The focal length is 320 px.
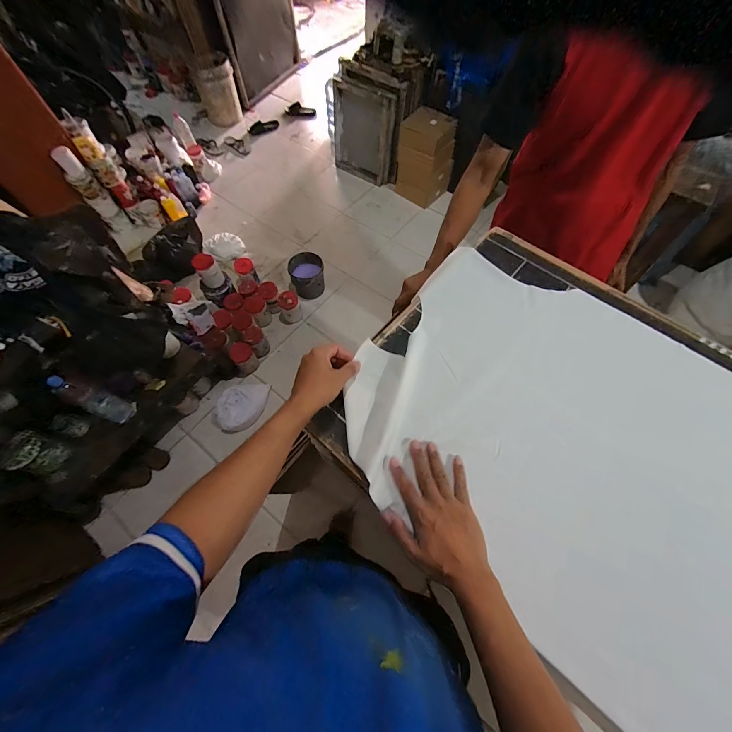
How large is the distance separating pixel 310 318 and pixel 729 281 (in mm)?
2084

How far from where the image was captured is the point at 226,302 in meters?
1.66

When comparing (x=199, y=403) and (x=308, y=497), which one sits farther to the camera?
(x=199, y=403)

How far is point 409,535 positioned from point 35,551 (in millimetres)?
1580

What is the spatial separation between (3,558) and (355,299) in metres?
1.81

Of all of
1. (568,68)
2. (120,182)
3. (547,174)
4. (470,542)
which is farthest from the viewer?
(120,182)

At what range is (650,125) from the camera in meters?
0.66

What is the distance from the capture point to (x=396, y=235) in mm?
2076

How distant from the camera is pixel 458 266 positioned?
657mm

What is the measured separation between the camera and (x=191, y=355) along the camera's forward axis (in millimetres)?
1446

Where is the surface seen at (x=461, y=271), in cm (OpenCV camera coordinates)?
(19.5, -19.3, 66.0)

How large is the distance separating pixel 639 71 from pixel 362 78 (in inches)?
76.16

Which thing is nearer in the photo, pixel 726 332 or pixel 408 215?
pixel 726 332

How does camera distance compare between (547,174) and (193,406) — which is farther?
(193,406)

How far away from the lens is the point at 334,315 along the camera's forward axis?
6.075ft

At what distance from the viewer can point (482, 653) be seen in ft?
1.14

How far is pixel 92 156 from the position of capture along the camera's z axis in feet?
6.04

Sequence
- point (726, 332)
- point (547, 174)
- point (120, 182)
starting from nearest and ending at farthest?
point (547, 174), point (726, 332), point (120, 182)

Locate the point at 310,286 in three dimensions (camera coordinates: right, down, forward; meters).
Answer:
(-0.311, -0.445, 1.802)

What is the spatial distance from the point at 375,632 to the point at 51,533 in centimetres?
157.6

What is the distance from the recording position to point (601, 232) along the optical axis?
0.84m

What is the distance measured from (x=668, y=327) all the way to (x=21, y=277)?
1.54m

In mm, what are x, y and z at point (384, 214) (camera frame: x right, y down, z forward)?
(130, -1048, 2230)
